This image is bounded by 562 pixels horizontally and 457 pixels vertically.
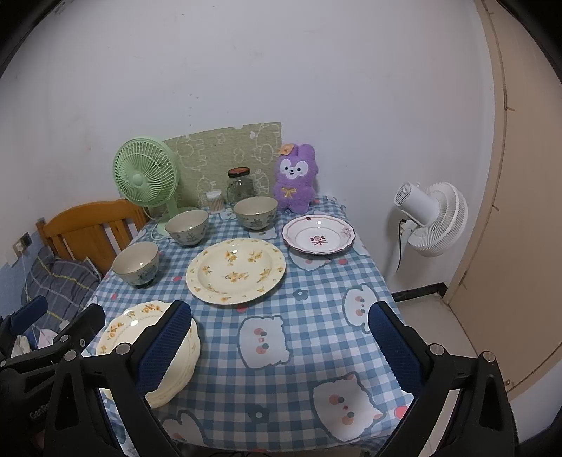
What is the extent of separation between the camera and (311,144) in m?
0.674

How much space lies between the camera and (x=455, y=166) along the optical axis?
2.301 feet

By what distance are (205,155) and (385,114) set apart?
65.7cm

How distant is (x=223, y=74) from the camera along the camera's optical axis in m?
0.522

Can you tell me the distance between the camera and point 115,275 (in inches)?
17.98

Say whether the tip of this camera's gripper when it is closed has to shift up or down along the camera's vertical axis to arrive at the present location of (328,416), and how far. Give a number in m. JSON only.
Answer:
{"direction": "down", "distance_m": 0.189}

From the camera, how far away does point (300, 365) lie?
0.915ft

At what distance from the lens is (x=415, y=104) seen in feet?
1.874

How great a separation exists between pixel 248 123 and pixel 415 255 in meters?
1.006

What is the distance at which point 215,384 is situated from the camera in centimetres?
25.4

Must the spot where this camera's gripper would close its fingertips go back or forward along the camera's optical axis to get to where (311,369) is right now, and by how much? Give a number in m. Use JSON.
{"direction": "forward", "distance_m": 0.141}

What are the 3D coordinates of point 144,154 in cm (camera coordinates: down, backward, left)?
(-22.1, -44.3, 34.5)

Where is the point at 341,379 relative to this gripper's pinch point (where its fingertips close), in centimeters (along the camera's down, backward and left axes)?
(15.6, -12.1, -8.7)

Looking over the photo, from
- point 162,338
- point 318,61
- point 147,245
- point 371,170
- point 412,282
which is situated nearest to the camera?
point 162,338

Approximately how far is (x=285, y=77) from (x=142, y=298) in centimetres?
73.5

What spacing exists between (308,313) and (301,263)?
0.446 ft

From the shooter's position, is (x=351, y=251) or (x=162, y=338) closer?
(x=162, y=338)

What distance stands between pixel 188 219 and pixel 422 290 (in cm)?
137.0

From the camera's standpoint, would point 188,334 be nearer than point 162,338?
No

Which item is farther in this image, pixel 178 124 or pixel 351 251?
pixel 178 124

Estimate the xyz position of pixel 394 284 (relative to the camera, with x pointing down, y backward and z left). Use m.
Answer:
(0.250, -1.102, -0.663)

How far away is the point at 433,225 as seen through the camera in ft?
1.960

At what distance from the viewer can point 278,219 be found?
0.634m

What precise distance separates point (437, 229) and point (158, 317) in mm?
804

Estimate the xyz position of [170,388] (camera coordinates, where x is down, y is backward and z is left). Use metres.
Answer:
(0.209, -0.227, 0.154)

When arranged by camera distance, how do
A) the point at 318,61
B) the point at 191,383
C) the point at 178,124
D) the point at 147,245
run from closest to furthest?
1. the point at 191,383
2. the point at 147,245
3. the point at 318,61
4. the point at 178,124

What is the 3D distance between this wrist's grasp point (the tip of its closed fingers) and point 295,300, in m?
0.265
